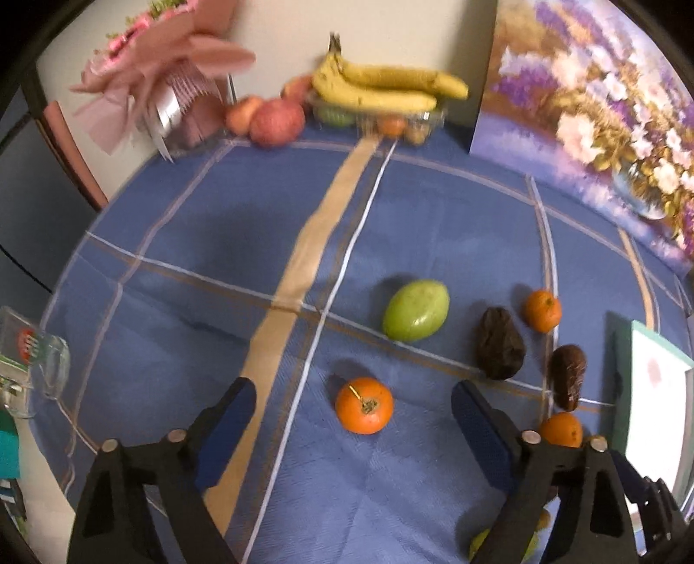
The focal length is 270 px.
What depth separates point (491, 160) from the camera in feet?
0.961

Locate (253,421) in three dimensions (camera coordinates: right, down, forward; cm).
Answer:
(-6.8, 8.1, 16.5)

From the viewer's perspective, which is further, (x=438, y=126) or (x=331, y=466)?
(x=438, y=126)

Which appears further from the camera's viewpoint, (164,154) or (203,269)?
(164,154)

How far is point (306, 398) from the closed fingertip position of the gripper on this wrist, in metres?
0.060

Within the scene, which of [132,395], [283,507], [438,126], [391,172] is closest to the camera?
[283,507]

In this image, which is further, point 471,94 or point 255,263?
point 471,94

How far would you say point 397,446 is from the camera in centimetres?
15.8

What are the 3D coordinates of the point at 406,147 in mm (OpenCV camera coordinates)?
(72, -204, 298)

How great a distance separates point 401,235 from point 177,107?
0.310 meters

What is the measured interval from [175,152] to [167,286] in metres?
0.275

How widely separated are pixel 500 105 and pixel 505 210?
0.152 metres

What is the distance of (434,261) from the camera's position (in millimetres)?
218

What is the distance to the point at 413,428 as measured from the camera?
0.534 ft

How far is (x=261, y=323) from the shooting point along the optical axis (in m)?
0.196

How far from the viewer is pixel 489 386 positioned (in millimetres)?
173

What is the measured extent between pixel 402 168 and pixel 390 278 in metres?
0.154

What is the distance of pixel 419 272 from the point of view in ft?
0.700

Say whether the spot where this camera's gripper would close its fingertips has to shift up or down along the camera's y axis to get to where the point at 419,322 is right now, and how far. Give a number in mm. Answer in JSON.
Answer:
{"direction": "up", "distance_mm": 24}

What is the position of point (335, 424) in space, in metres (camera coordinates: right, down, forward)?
(-0.011, 0.080, 0.165)

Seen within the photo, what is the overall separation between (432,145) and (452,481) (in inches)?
14.79

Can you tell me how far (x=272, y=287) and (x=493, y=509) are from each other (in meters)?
0.249

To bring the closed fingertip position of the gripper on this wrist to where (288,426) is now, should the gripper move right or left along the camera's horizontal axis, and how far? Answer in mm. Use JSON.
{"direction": "left", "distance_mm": 42}

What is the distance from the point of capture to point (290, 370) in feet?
0.593

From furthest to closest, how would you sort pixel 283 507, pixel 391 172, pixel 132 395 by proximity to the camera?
pixel 391 172
pixel 132 395
pixel 283 507

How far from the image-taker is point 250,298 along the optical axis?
0.205 meters

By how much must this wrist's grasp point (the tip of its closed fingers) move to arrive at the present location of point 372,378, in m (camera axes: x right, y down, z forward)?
(0.015, 0.016, 0.048)
